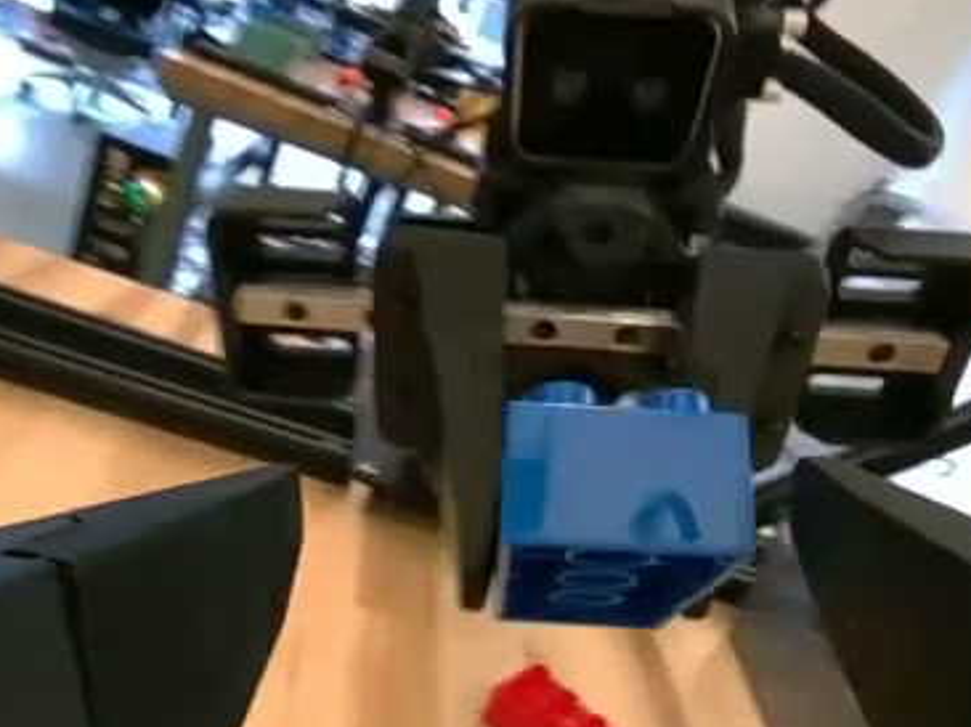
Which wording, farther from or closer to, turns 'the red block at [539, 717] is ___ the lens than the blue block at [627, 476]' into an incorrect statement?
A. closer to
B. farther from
A
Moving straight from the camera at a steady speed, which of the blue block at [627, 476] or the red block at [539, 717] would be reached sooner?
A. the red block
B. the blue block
B
